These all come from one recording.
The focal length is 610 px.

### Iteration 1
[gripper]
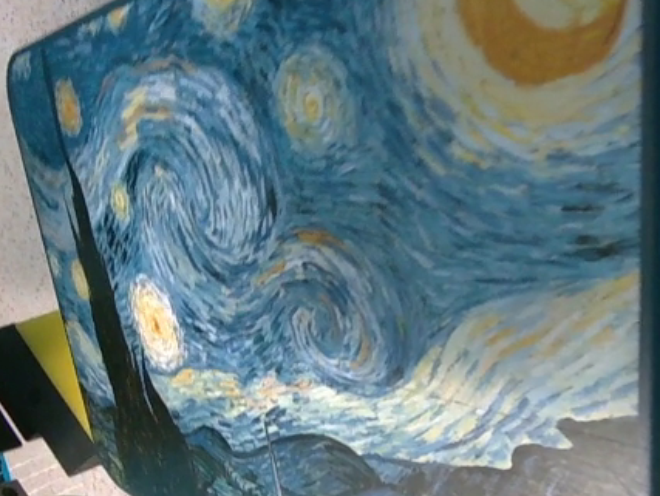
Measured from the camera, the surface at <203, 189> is 116 millimetres away.
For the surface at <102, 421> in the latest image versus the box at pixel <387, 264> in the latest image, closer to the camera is the box at pixel <387, 264> in the latest image.

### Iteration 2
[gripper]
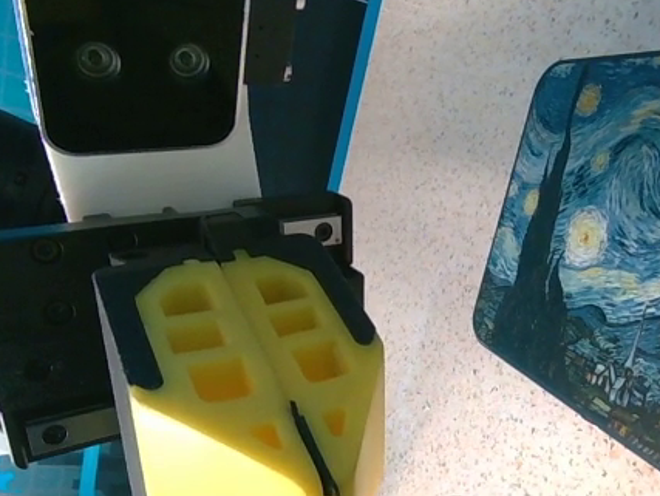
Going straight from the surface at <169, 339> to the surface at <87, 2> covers 66 millimetres.
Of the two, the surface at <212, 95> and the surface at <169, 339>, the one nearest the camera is the surface at <169, 339>.
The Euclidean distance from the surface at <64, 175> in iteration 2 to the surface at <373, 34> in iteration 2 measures 665 millimetres.
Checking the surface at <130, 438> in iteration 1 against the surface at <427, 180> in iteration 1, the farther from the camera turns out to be the surface at <130, 438> in iteration 1.
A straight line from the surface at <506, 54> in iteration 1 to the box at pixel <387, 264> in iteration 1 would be 32 millimetres long.
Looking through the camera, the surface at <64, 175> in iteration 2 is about 146 millimetres away.
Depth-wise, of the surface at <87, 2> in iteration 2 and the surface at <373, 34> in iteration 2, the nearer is the surface at <87, 2> in iteration 2.
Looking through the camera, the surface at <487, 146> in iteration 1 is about 70 millimetres away.
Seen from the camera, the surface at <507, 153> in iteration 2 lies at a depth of 413 millimetres.
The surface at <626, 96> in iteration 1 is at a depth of 58 millimetres.
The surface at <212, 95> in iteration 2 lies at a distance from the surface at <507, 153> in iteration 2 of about 307 millimetres.
